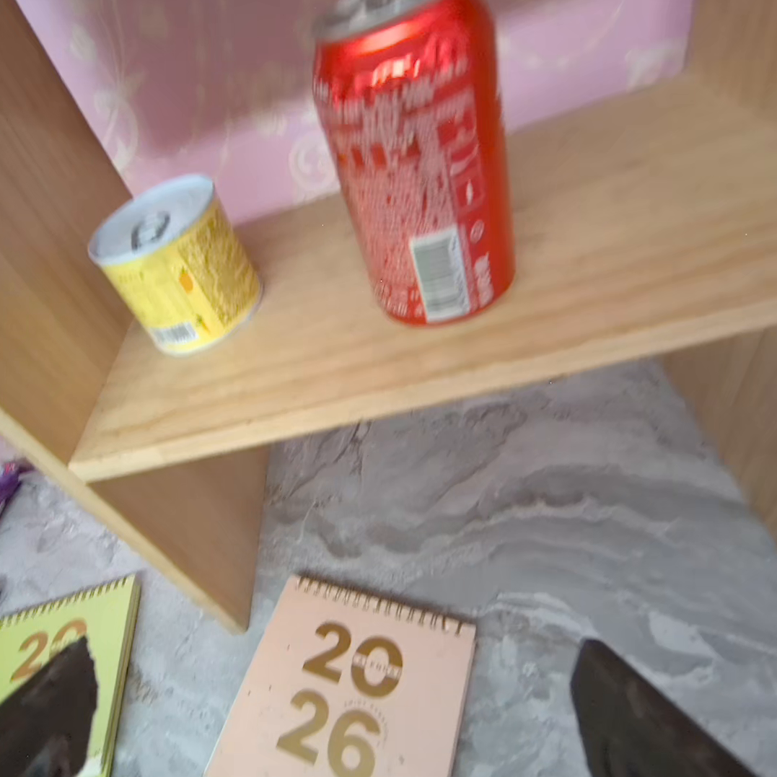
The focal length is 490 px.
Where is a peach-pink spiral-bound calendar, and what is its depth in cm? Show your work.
Location: (337, 736)
Edge pixels: (234, 702), (452, 760)
Apparent size = √((452 - 234)² + (760 - 702)²) = 226 px
Real size ≈ 15.0 cm
Depth = focal length × real size / apparent size = 490 × 15.0 / 226 = 32.5 cm
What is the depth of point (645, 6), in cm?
31.1
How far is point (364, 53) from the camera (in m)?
0.153
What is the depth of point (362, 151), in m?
0.170
